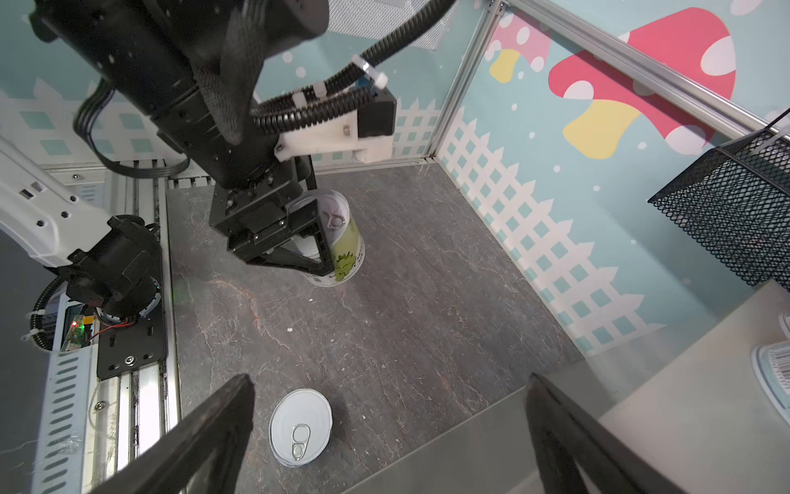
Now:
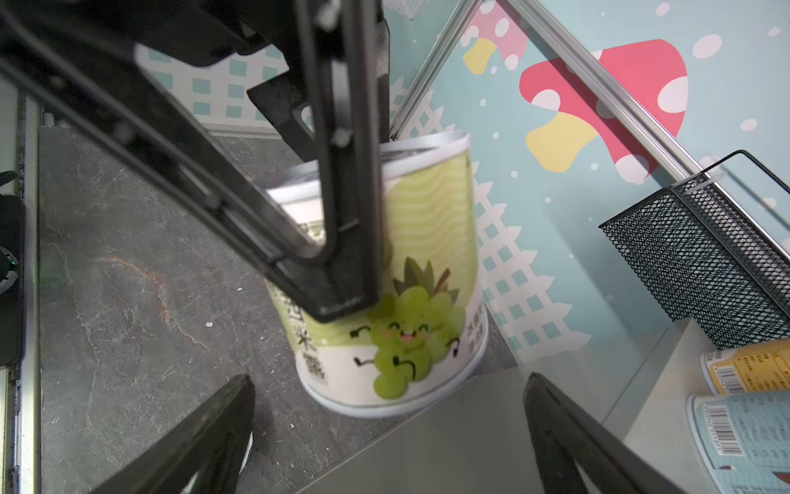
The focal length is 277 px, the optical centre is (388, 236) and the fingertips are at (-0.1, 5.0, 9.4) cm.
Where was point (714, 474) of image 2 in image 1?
[785, 414]
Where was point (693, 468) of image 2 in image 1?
[762, 411]
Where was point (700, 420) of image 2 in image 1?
[765, 364]
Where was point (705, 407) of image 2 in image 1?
[770, 352]
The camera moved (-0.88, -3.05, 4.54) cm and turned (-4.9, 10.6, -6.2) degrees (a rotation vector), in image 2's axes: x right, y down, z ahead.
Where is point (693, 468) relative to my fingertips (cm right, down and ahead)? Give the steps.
In image 1: (762, 411)
Lens distortion: small
Corrected for the turn = (762, 411) rotated by (4.9, -10.6, 6.2) degrees = (619, 380)
Disparity in y = 380 - 468 = -88 px
Pixels from centre = 380 - 236 = 144 px
Depth = (focal length * move down - pixels from centre * move ahead) / disparity = (277 * (-3.05) - 144 * 4.54) / (-88) = (-844.85 - 653.76) / (-88) = -1498.61 / (-88) = 17.0 cm
Right of the camera ≈ 18.8 cm
Down from the camera ≈ 13.4 cm
From the fingertips = (right, down, depth) - fingertips = (18.8, 13.4, 17.0) - (-0.1, 5.0, 9.4) = (18.9, 8.4, 7.6) cm
Between the fingers? no
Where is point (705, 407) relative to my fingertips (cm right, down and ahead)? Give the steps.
In image 1: (770, 352)
Lens distortion: small
Corrected for the turn = (770, 352) rotated by (4.9, -10.6, 6.2) degrees = (632, 336)
Disparity in x = 632 - 705 = -73 px
Pixels from centre = 632 - 388 = 244 px
Depth = (focal length * move right - pixels from centre * move ahead) / disparity = (277 * (-0.88) - 244 * 4.54) / (-73) = (-243.76 - 1107.76) / (-73) = -1351.52 / (-73) = 18.5 cm
Right of the camera ≈ 21.2 cm
Down from the camera ≈ 10.7 cm
From the fingertips = (right, down, depth) - fingertips = (21.2, 10.7, 18.5) - (-0.1, 5.0, 9.4) = (21.3, 5.7, 9.1) cm
Between the fingers? no
